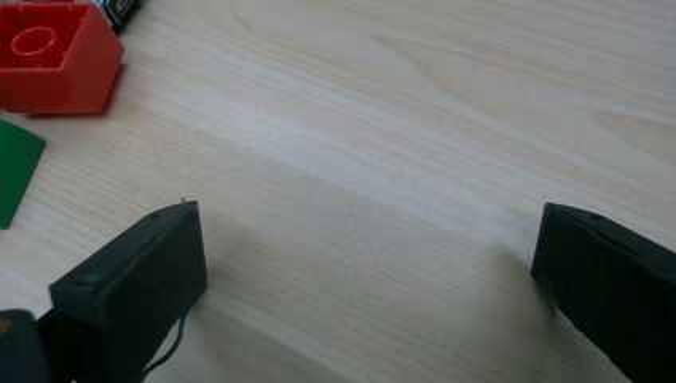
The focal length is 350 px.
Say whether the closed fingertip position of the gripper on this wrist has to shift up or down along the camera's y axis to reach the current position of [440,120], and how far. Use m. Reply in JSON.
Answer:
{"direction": "up", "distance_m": 0.031}

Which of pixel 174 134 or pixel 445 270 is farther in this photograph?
pixel 174 134

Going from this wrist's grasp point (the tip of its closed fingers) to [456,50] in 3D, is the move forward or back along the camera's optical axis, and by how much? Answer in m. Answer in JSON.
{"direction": "forward", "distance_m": 0.026}

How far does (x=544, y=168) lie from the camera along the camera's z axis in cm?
11.3

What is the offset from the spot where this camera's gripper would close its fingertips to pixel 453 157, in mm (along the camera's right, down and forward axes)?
(30, -18, 3)

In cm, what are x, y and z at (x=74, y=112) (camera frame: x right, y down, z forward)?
(-9.1, -2.7, 11.9)

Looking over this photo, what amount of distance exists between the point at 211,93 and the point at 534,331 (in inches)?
5.06

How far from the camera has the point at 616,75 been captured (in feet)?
0.432

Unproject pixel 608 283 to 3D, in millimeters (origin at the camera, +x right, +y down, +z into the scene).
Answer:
(51, 17, 65)

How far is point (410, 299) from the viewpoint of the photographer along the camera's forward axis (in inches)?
3.70

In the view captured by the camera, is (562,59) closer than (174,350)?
No

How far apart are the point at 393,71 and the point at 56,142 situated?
0.403 feet

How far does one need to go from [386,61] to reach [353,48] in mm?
15

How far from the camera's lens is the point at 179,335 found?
8.9 cm

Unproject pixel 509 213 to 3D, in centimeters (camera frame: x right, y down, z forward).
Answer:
(5.3, 0.7, 10.6)

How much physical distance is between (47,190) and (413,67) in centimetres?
13.3

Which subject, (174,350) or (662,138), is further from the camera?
(662,138)

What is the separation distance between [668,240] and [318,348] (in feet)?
0.350

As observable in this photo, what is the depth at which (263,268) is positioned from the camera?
0.098 meters

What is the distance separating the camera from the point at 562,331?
3.55 inches

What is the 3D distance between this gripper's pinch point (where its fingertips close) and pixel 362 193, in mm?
7

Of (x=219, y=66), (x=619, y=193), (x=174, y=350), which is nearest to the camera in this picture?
(x=174, y=350)

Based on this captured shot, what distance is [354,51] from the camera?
13.8 cm

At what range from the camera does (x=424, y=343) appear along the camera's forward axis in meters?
0.089

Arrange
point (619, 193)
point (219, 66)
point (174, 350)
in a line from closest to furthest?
point (174, 350), point (619, 193), point (219, 66)

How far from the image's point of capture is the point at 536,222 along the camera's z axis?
0.104 meters
